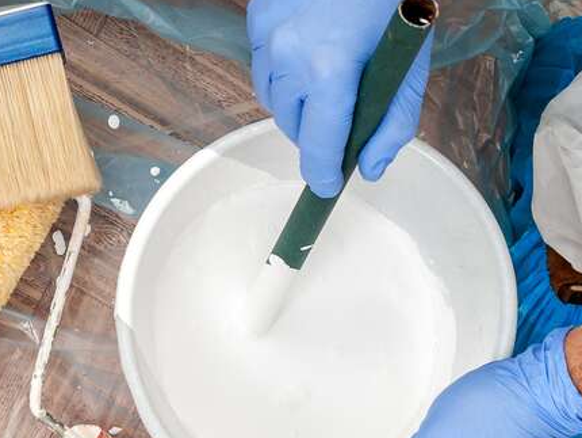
Query: Depth estimate for the dark green stir stick, please.
A) 32.9 inches B) 123.9 inches C) 240.4 inches D) 63.9 inches
Result: A)
Query: Quick check: how far is the white bucket near 393,195 from the blue latex glove near 334,41?
A) 0.8 inches B) 3.5 inches C) 7.2 inches D) 1.7 inches
Result: C)
